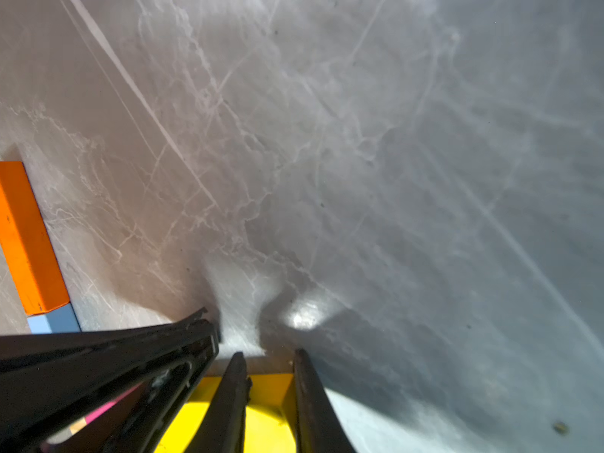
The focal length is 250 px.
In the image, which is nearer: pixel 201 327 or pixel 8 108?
pixel 201 327

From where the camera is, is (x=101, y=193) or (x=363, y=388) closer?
(x=363, y=388)

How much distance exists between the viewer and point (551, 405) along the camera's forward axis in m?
0.075

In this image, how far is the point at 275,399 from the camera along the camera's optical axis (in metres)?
0.090

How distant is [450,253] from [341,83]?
53 millimetres

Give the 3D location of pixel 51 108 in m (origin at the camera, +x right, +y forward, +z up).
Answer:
(-0.133, 0.118, 0.058)

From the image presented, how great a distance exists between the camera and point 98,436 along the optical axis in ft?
0.273

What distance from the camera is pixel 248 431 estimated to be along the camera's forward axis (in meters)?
0.097

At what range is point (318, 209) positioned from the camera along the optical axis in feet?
0.274

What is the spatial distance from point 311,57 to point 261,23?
0.066 ft

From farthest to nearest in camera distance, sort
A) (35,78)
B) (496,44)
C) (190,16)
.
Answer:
1. (35,78)
2. (190,16)
3. (496,44)

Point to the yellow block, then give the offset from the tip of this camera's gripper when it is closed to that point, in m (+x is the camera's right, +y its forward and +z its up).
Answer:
(270, 416), offset (0.000, -0.006, -0.014)

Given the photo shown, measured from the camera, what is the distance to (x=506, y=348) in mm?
75

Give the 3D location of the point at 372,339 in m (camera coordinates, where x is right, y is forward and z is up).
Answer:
(0.022, 0.087, -0.034)

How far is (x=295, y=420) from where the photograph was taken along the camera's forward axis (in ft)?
0.296

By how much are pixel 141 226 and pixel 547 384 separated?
0.150m

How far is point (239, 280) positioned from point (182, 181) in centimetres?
4.5

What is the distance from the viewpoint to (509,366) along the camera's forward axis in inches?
3.00
